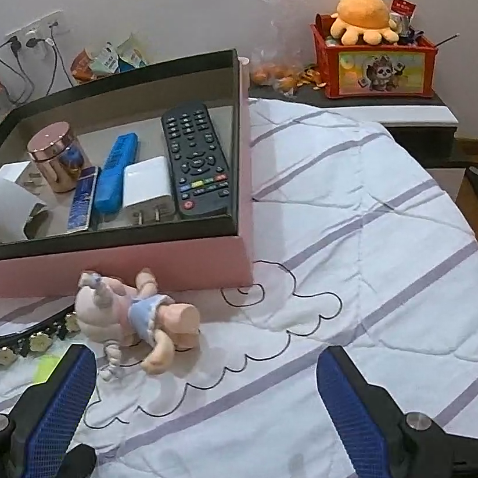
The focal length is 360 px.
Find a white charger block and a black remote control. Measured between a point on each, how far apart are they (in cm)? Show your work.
White charger block: at (147, 186), depth ≈ 25.7 cm
Black remote control: at (196, 158), depth ≈ 27.6 cm
Difference in the image plane ≈ 4.4 cm
Depth difference = 27.6 - 25.7 = 1.9 cm
Straight-line distance = √(difference in the image plane² + depth difference²) = √(4.4² + 1.9²) = 4.8 cm
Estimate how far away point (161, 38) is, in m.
0.976
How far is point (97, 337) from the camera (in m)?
0.191
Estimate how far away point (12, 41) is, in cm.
95.8
